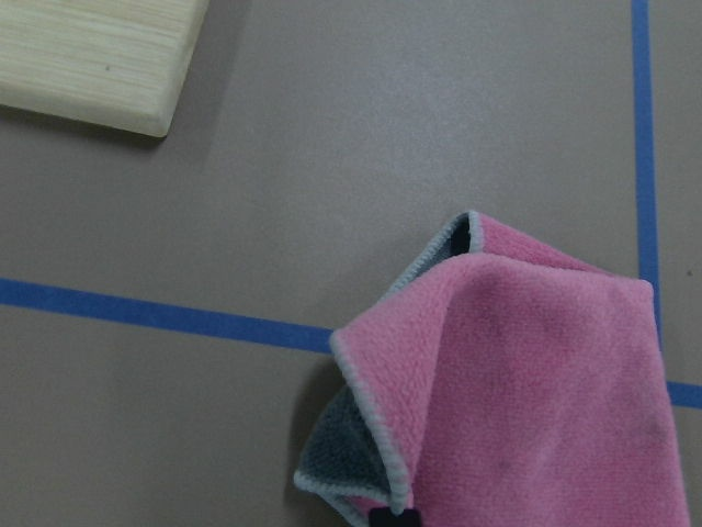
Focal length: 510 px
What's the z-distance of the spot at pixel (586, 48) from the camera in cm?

26.7 centimetres

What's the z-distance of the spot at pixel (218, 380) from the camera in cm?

20.1 centimetres

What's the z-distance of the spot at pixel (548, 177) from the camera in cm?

24.3 centimetres

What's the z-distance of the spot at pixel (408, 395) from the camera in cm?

15.6 centimetres

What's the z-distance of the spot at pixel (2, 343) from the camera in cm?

19.5 centimetres

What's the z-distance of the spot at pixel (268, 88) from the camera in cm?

23.8 centimetres

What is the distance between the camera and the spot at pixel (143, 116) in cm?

21.3 centimetres

